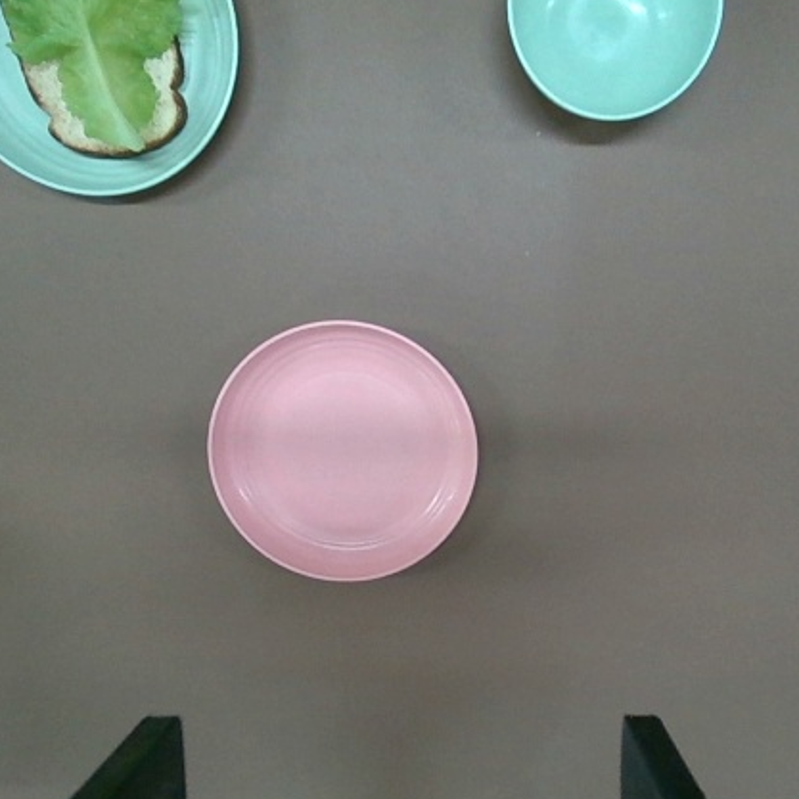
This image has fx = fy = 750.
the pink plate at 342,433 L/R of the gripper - left
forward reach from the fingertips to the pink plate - 40.8 cm
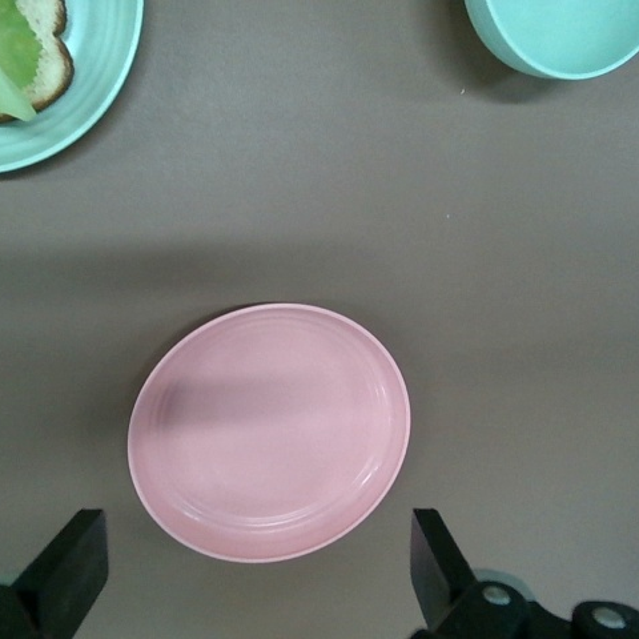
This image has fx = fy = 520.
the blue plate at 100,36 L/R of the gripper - left
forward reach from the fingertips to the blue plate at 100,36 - 13.6 cm
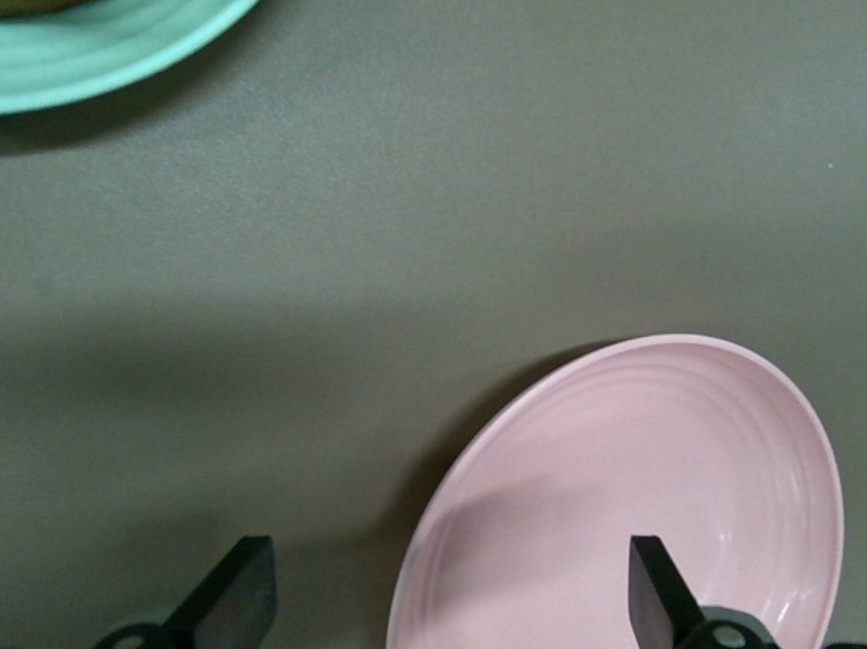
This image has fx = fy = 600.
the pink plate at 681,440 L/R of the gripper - right
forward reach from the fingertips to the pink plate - 7.9 cm
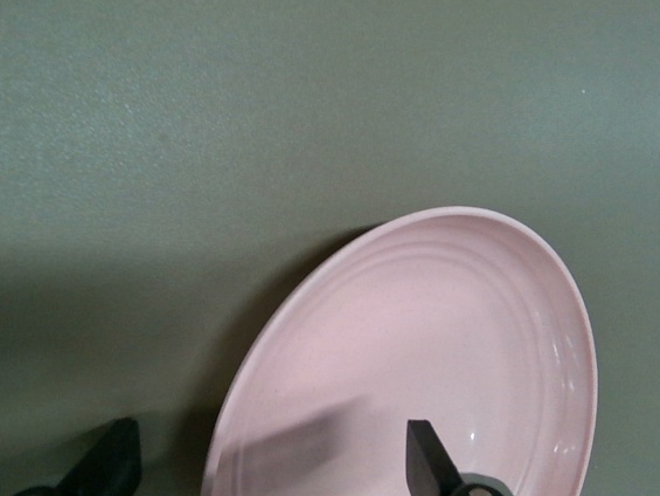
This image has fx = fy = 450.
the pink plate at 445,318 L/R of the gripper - right
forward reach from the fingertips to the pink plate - 3.9 cm
